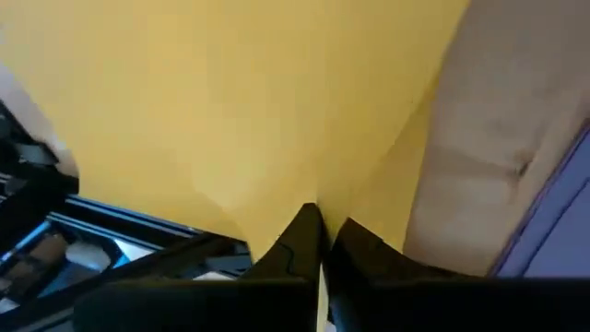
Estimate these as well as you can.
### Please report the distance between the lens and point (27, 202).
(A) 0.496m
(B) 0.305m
(B) 0.305m

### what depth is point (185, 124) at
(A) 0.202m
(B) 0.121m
(A) 0.202m

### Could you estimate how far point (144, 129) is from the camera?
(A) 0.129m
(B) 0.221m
(B) 0.221m

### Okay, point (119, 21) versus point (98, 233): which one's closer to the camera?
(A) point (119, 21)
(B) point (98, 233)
(A) point (119, 21)

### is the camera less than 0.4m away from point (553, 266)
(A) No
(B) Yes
(B) Yes

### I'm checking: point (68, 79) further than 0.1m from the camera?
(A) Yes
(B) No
(A) Yes

